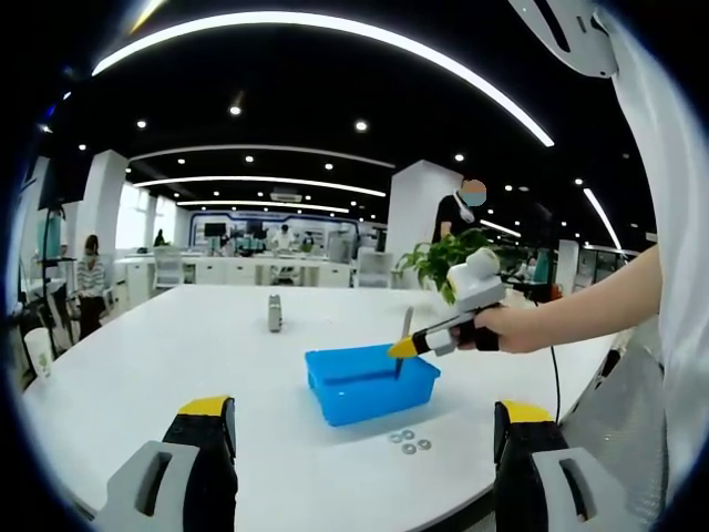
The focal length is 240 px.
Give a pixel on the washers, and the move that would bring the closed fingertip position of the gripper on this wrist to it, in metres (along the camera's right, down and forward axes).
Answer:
(408, 435), offset (0.045, 0.118, 0.125)

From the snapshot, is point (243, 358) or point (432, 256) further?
point (432, 256)

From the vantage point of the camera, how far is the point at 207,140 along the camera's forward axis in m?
2.504

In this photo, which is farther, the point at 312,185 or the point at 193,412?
the point at 312,185

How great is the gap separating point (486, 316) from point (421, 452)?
0.182m

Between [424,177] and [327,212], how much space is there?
103.15 inches

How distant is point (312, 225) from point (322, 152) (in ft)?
6.511

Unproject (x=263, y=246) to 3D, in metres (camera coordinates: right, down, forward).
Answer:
(-2.452, -0.999, 5.017)

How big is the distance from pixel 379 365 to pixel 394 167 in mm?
4287

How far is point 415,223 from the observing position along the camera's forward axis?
3.342 metres

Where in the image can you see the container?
(370, 382)

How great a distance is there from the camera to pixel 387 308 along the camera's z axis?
894 millimetres

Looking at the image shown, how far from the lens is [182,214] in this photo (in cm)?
482.9

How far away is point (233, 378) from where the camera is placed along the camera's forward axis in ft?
1.000

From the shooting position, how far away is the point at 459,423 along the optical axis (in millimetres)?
259

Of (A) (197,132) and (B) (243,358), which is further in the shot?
(A) (197,132)

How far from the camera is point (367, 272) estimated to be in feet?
10.081

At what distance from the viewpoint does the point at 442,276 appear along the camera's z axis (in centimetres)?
78.4

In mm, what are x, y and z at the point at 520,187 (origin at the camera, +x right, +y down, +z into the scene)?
(2846, -1898, 3393)
